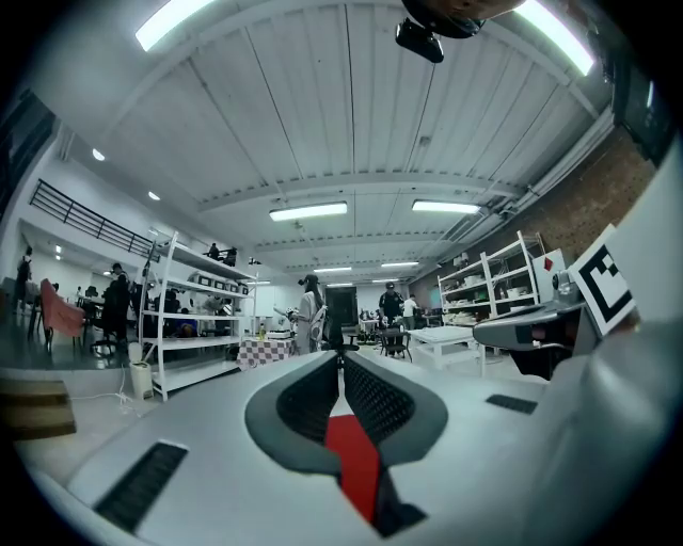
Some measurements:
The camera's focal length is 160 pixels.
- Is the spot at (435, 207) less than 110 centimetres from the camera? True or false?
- False.
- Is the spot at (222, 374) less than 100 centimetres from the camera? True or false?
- False.
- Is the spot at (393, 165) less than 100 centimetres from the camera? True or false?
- False.
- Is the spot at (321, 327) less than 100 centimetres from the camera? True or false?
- False.
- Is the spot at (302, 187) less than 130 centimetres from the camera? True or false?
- False.
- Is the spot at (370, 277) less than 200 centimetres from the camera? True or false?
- False.
